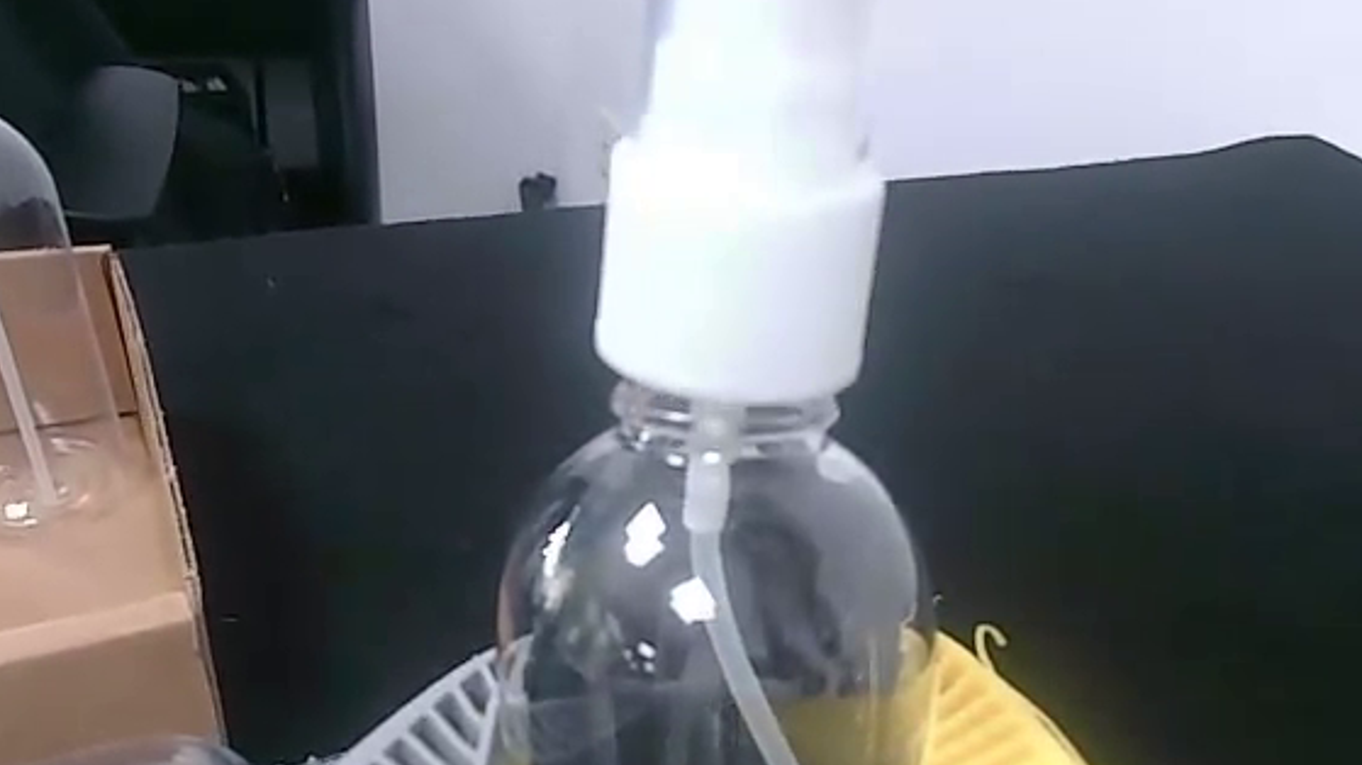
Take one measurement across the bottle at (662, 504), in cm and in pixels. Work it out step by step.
Physical span: about 3.4 cm
Edge pixels: (537, 504), (892, 504)
Span in pixels = 892 - 537 = 355 px
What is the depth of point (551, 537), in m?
0.10
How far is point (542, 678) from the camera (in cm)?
10.0
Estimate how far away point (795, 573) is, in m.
0.09
